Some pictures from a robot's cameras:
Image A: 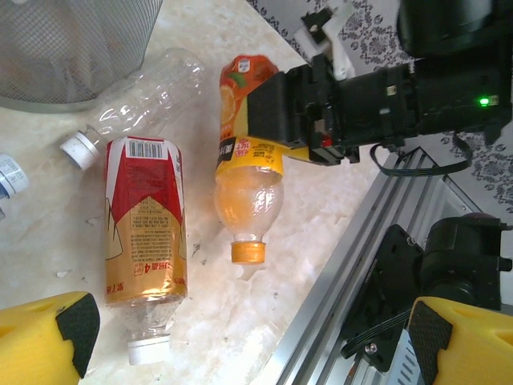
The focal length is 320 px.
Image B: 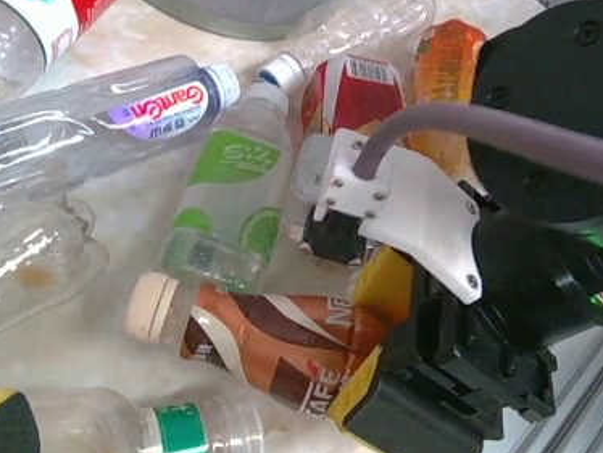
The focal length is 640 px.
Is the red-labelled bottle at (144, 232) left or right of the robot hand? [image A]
left
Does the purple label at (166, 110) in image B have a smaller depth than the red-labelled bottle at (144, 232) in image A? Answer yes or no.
no
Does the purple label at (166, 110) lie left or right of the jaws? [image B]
left
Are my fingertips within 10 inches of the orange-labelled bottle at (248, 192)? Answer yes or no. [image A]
yes
